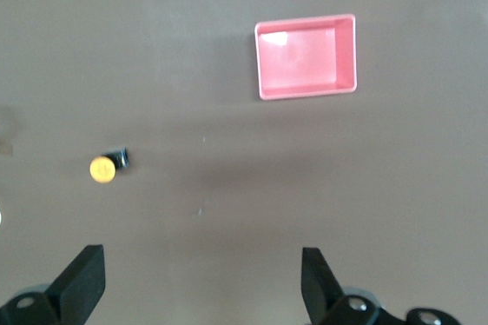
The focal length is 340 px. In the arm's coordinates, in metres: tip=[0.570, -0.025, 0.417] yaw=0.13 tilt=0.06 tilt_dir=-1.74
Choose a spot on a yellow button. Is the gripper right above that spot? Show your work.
Yellow button: pixel (102, 167)
Spot straight below the gripper: (224, 126)
Gap right in the picture ≈ -0.186 m
Gap up in the picture ≈ -0.048 m
Picture right, in the arm's axes = (cos(yaw), sin(yaw)) = (cos(0.13), sin(0.13)) = (0.992, 0.130)
Picture up, in the arm's axes = (-sin(yaw), cos(yaw)) = (-0.130, 0.992)
Move = gap right × picture right + gap up × picture up = -0.186 × (0.992, 0.130) + (-0.048) × (-0.130, 0.992) = (-0.178, -0.072) m
Goal = tip + move = (0.570, -0.025) + (-0.178, -0.072) = (0.392, -0.097) m
Length of the move = √((-0.178)² + (-0.072)²) = 0.192 m
Lined up (within 0.02 m)? 0.192 ≥ 0.02, so no
